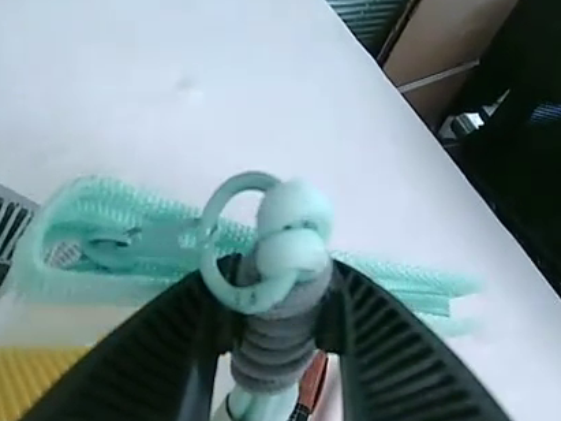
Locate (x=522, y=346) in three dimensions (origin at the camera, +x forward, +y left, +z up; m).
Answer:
(0.442, -0.173, -0.097)

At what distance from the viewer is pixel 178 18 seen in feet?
1.600

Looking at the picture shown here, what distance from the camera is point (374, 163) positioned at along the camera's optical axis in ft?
1.591

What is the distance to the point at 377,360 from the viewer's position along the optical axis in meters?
0.103

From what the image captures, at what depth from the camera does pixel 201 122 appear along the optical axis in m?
0.437

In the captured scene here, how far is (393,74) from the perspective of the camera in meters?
1.207

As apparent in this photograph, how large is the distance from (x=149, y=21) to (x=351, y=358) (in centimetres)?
42.1

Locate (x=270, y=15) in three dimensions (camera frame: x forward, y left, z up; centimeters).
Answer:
(53.7, 0.9, 17.2)

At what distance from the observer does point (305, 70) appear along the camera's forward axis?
0.514 m

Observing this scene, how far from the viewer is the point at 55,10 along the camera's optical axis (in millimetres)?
441

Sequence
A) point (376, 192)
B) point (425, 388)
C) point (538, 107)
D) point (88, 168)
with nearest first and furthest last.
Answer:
1. point (425, 388)
2. point (88, 168)
3. point (376, 192)
4. point (538, 107)

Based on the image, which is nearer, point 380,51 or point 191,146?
point 191,146

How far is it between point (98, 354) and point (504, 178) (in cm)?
66.7

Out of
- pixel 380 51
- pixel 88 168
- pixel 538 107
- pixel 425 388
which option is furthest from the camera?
pixel 380 51

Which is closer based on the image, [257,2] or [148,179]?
[148,179]

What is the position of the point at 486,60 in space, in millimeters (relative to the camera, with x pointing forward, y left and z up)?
(1424, -488, 354)

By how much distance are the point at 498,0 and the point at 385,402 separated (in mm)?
1315

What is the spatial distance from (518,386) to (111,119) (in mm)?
325

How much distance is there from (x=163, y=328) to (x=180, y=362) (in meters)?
0.011

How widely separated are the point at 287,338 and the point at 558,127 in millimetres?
572

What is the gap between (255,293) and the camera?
119 millimetres

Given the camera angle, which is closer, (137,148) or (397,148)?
(137,148)

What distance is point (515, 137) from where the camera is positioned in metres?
0.674
